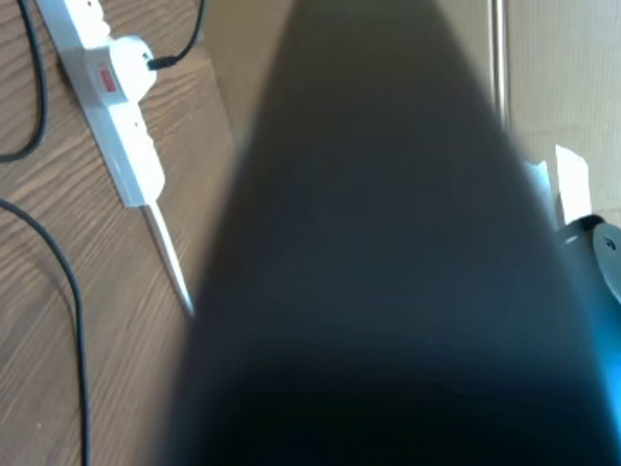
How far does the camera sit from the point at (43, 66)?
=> 46.0cm
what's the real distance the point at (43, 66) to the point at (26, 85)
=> 3.2cm
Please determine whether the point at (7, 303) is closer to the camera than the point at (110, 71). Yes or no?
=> yes
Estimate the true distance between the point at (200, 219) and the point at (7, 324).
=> 37.3cm
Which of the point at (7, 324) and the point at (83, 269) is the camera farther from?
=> the point at (83, 269)
